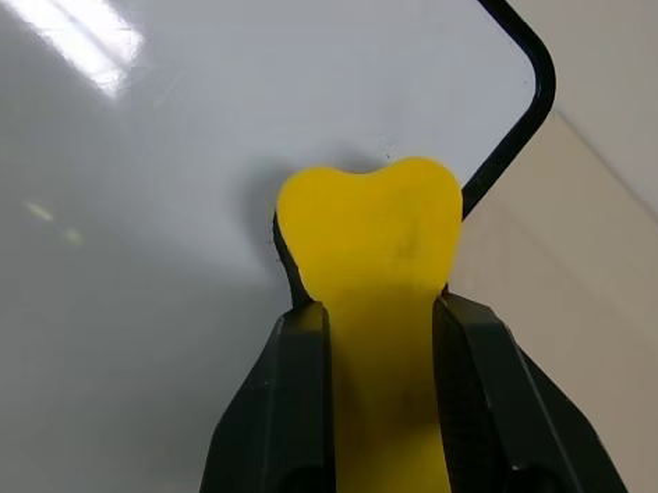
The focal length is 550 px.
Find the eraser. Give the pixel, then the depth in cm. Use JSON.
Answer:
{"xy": [374, 261], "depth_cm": 9.7}

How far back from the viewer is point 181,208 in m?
0.110

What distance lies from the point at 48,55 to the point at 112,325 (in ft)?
0.172

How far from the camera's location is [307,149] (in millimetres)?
116

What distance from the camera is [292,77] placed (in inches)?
4.47

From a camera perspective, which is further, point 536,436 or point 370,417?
point 370,417

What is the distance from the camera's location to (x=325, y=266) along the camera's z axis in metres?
0.096

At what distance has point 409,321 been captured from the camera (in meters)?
0.096

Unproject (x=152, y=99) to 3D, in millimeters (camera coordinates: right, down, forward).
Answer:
(-34, -29, 108)

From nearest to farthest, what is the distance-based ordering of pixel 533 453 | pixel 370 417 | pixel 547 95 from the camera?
1. pixel 533 453
2. pixel 370 417
3. pixel 547 95

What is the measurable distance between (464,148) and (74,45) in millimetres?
82

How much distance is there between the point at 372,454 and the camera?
92mm

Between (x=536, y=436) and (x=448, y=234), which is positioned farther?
(x=448, y=234)

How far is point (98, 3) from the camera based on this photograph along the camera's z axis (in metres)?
0.105

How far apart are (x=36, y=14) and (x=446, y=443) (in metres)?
0.105

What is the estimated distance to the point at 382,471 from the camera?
0.303 feet

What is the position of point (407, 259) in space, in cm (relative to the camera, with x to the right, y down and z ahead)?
(1.4, 0.2, 9.7)
